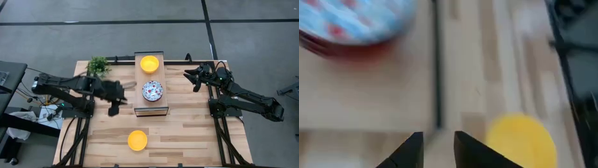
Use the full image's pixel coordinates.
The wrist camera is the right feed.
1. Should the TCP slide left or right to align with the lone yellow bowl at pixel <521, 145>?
I'd say right.
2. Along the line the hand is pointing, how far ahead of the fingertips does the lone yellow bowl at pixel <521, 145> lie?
8.9 inches ahead.
